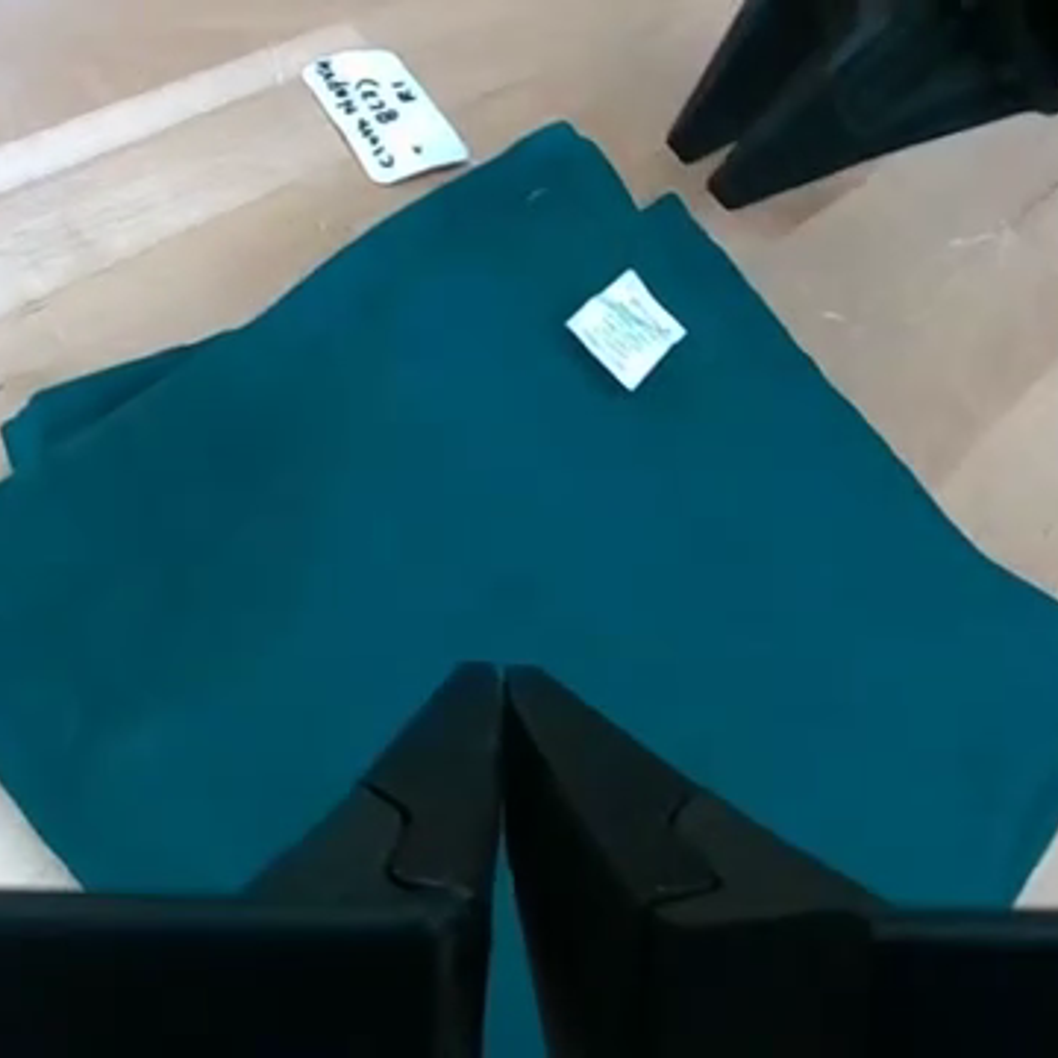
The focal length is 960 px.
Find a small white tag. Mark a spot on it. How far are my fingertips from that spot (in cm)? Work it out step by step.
Where the fingertips would meet: pixel (493, 706), depth: about 11.0 cm
Small white tag: pixel (627, 333), depth: about 28.1 cm
Forward = object depth - fingertip depth = 28.1 - 11.0 = 17.1 cm
Right of the fingertips: about 5.6 cm
Down from the fingertips: about -8.0 cm
Total distance = sqrt(forward^2 + right^2 + down^2) = sqrt(17.1^2 + 5.6^2 + (-8.0)^2) = 19.7 cm
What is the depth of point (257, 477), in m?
0.232
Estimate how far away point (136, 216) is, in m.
0.255
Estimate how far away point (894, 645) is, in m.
0.262
